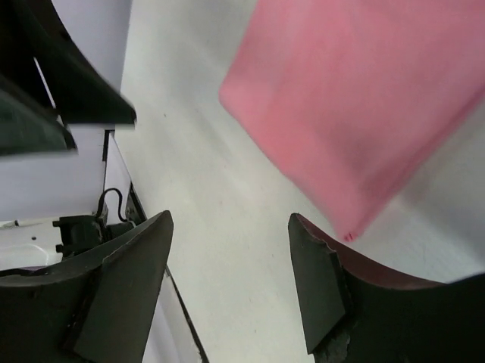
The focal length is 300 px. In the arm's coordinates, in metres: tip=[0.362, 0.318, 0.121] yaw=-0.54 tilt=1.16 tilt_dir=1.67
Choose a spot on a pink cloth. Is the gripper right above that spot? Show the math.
Pink cloth: at (347, 90)
Where the gripper would land: (349, 205)
Gap right in the image: about -0.004 m
Gap up in the image: about 0.080 m
Image right, in the arm's axes = (cos(yaw), sin(yaw)) = (cos(-0.54), sin(-0.54)) = (0.858, -0.514)
Image up, in the arm's axes = (-sin(yaw), cos(yaw)) = (0.514, 0.858)
Move = gap right * image right + gap up * image up = -0.004 * (0.858, -0.514) + 0.080 * (0.514, 0.858) = (0.038, 0.071) m
New position = tip + move = (0.362, 0.318) + (0.038, 0.071) = (0.400, 0.389) m
Distance to move = sqrt(0.038^2 + 0.071^2) = 0.081 m
Lined up (within 0.02 m)? 0.081 >= 0.02, so no
